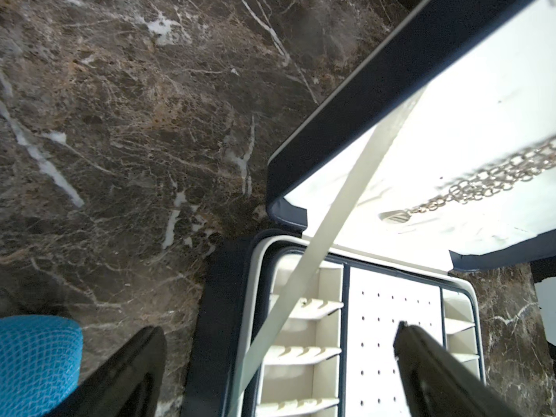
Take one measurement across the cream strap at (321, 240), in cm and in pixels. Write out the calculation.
Actual span ~ 14.0 cm
Opposite edges: (229, 405), (398, 106)
Span in the image = sqrt((398 - 229)**2 + (405 - 106)**2) = 343 px
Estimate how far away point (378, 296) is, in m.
0.179
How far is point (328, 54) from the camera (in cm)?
31.7
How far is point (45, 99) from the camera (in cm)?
16.0
